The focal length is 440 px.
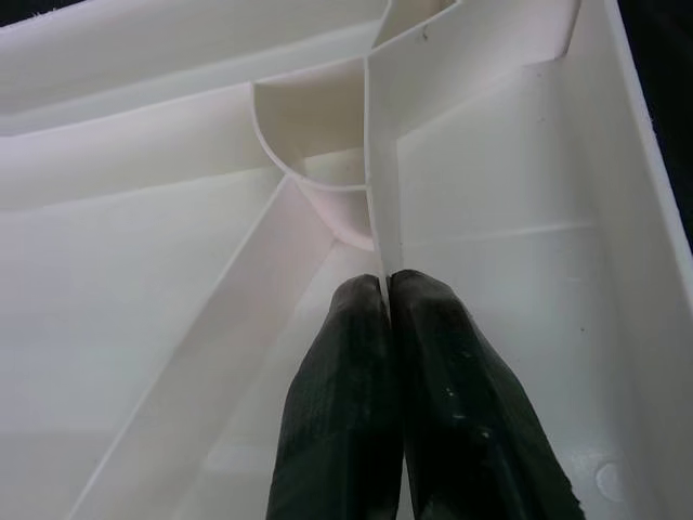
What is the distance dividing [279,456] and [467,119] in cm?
11.5

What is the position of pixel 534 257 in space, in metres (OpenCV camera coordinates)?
(0.048, 0.000, 0.114)

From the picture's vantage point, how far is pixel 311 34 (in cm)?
17.7

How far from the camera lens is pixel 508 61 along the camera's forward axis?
0.136 meters

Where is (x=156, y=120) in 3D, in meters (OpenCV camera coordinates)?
(-0.067, -0.048, 0.152)

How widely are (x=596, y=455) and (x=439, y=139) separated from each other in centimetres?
9.5

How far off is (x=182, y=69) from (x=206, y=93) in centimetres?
6.5

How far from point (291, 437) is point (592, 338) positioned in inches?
2.95

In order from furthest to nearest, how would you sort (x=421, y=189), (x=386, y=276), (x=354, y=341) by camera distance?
(x=421, y=189) > (x=386, y=276) > (x=354, y=341)

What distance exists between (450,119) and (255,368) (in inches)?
3.80

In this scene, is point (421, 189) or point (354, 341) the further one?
point (421, 189)

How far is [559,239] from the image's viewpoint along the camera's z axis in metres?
0.114

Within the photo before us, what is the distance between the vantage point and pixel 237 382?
0.385 feet

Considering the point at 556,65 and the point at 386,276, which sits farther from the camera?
the point at 556,65

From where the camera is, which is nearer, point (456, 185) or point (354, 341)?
point (354, 341)

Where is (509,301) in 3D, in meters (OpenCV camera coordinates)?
(0.040, 0.011, 0.112)

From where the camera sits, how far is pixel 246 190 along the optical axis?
0.159 metres

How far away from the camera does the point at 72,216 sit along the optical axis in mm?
191

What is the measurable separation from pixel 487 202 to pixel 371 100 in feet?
0.142

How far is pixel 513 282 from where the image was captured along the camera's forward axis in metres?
0.113

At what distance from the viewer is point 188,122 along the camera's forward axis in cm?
14.9

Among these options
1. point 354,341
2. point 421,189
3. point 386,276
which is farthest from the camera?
point 421,189

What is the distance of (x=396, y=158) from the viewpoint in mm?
139
